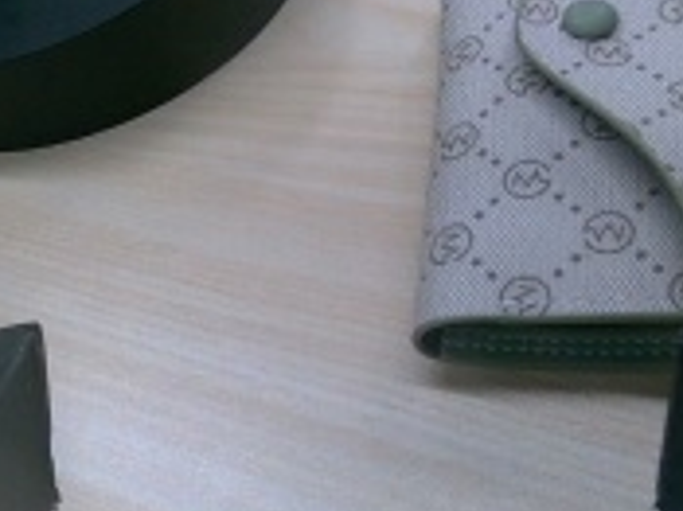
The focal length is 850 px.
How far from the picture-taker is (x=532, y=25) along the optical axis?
0.17 metres

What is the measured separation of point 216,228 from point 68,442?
5.9 cm

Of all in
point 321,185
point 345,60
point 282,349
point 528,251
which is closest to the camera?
point 528,251

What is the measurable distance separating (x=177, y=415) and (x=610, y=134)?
0.323 ft

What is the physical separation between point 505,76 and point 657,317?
0.06m

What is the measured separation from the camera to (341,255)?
18.4 centimetres

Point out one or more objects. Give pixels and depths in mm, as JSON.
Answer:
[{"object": "grey patterned key pouch", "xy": [610, 146], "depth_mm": 159}]

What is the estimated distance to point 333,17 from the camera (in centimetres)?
23.0

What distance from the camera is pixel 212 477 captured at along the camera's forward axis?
6.25 inches

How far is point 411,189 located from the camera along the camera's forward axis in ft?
0.63

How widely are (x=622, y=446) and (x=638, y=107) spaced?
60 millimetres

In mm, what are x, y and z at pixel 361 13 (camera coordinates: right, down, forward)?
(5, -63, 230)

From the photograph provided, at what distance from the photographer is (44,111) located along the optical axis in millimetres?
212

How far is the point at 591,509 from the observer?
0.471 ft

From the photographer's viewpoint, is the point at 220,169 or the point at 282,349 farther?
the point at 220,169

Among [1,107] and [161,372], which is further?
[1,107]

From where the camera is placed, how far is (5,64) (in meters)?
0.20

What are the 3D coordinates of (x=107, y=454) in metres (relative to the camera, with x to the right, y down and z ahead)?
(-0.047, 0.040, 0.165)
